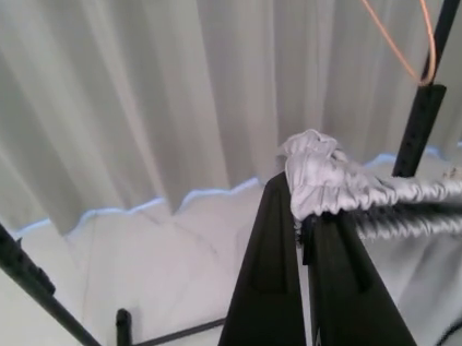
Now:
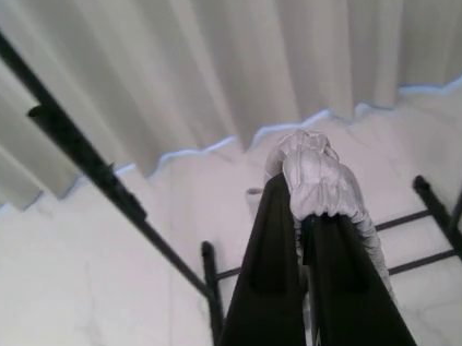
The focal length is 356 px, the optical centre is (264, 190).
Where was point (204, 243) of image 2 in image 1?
[120, 311]
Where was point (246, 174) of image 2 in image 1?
[173, 237]
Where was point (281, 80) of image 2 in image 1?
[213, 147]
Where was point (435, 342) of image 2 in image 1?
out of view
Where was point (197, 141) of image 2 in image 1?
[123, 200]
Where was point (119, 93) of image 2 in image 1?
[42, 147]
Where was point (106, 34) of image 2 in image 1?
[34, 90]
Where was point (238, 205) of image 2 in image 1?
[162, 270]
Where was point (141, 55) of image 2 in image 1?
[71, 113]
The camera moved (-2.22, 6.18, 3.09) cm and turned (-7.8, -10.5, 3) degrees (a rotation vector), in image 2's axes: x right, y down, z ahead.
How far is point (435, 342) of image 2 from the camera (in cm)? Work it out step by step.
Same point in image 1: out of view, so can't triangulate
Depth by eye ~ 87.2 cm
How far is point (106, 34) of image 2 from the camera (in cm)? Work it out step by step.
Same point in image 1: (34, 90)
Lens distortion: small
With the camera's turn undone = (34, 90) rotated by (7.8, 10.5, -3) degrees = (104, 58)
Shift in y = 58 - 34 = 24 px
Pixels from centre = 58 - 190 = -132 px
Depth = (focal length * move down - pixels from centre * move ahead) / shift = (356 * 6.18 - (-132) * 3.09) / 24 = (2200.08 - (-407.88)) / 24 = 2607.96 / 24 = 108.7 cm
